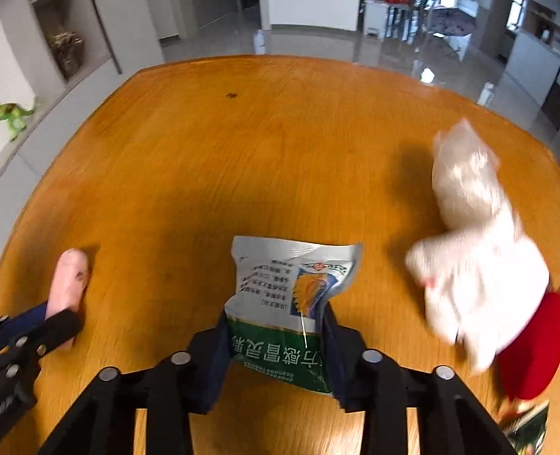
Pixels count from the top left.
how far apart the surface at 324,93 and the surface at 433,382 23.9 cm
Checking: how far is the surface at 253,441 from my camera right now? 8.3 cm
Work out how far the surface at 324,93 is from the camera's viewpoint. 21.7 cm
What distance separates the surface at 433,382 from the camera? 5.8 cm
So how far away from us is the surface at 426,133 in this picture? 18.6 cm
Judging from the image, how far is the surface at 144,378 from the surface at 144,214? 11.2 cm
